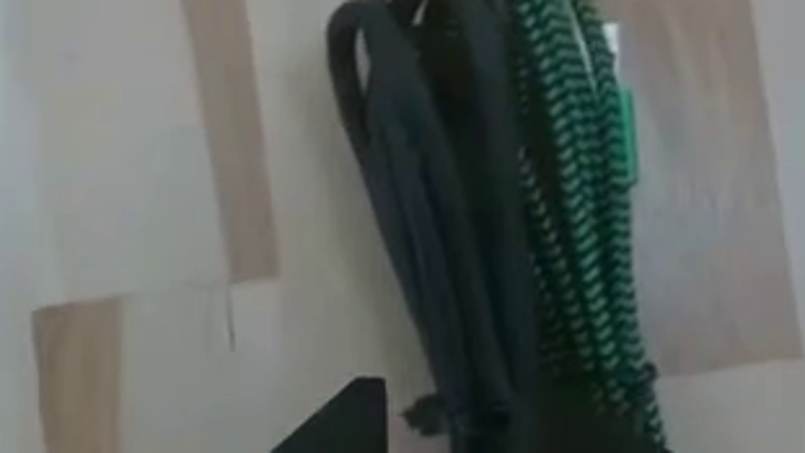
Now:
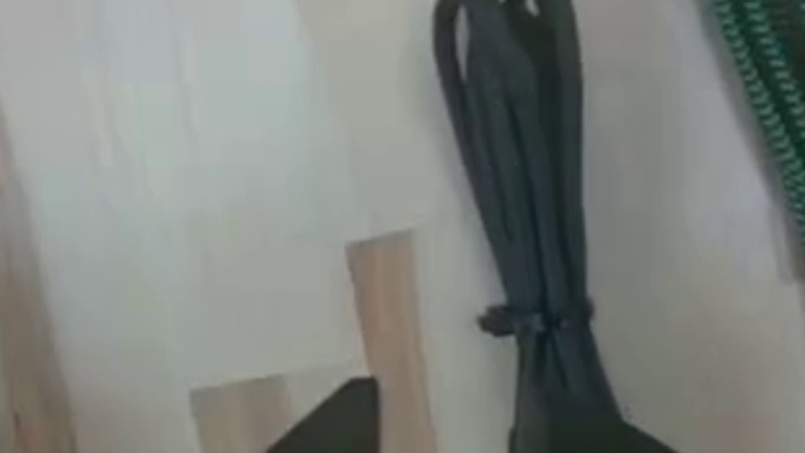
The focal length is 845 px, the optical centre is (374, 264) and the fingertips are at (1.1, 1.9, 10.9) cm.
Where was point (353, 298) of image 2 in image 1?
[35, 376]
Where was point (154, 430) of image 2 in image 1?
out of view
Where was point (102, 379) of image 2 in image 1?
out of view
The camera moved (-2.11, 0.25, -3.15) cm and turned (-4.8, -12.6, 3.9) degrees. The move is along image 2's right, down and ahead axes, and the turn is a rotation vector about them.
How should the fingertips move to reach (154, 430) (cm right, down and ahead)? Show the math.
Same point in image 1: out of view, so can't triangulate
Estimated depth: about 19.7 cm
Right of the camera = (x - centre x) * depth / focal length = (154 - 374) * 19.7 / 845 = -5.1 cm
Down from the camera = (y - centre y) * depth / focal length = (430 - 264) * 19.7 / 845 = 3.9 cm
From the fingertips = (right, down, depth) - fingertips = (-5.1, 3.9, 19.7) - (1.1, 1.9, 10.9) = (-6.2, 2.0, 8.8) cm
Between the fingers? no
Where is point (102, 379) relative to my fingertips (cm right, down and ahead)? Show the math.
Same point in image 1: out of view, so can't triangulate
Estimated depth: about 20.0 cm
Right of the camera = (x - centre x) * depth / focal length = (102 - 374) * 20.0 / 845 = -6.4 cm
Down from the camera = (y - centre y) * depth / focal length = (379 - 264) * 20.0 / 845 = 2.7 cm
From the fingertips = (right, down, depth) - fingertips = (-6.4, 2.7, 20.0) - (1.1, 1.9, 10.9) = (-7.5, 0.8, 9.1) cm
Between the fingers? no
